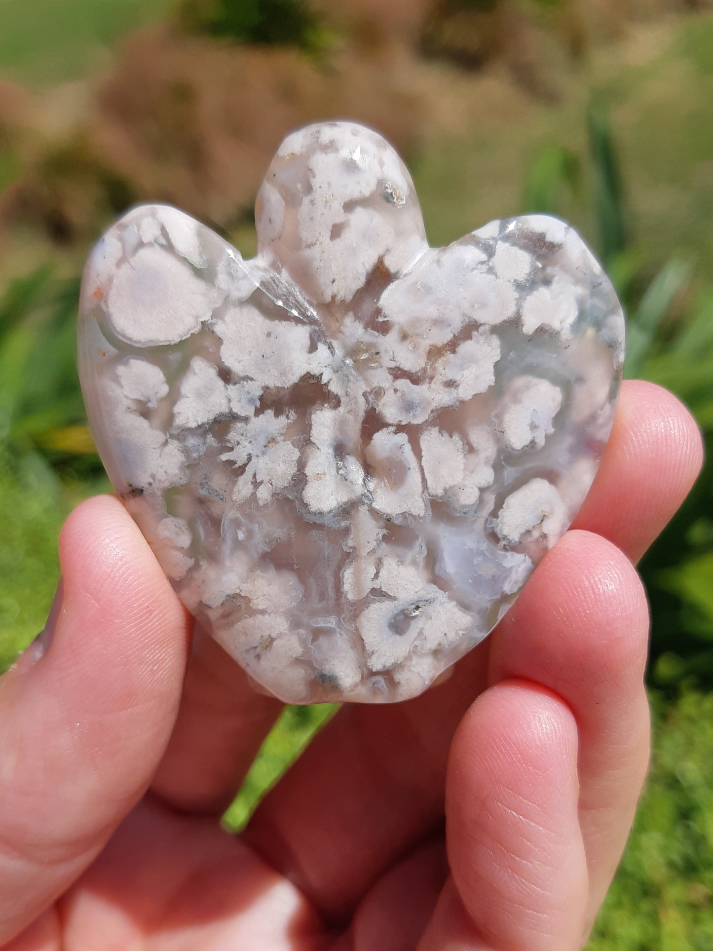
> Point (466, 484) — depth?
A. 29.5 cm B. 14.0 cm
B.
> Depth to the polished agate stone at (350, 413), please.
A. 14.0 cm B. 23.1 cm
A.
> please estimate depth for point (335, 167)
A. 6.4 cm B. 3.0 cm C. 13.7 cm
C.
